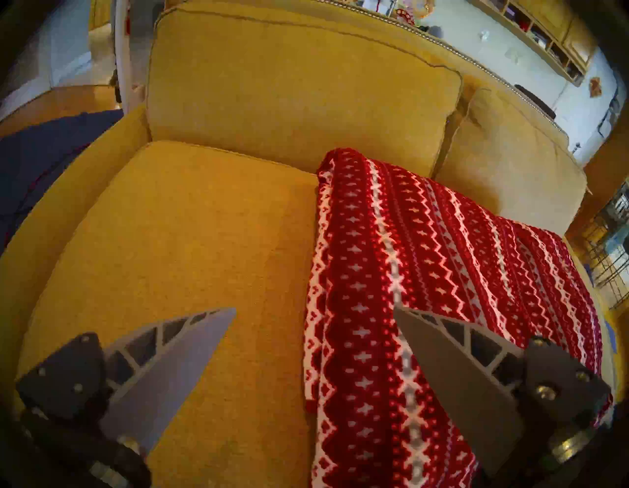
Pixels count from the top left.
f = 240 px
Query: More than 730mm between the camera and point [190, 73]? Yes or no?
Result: no
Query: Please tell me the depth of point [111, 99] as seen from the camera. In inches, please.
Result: 61.3in
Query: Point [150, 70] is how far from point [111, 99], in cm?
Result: 193.8cm
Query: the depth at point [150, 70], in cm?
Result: 39.5cm
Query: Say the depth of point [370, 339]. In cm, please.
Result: 17.2cm
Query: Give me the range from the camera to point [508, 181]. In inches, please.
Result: 20.7in
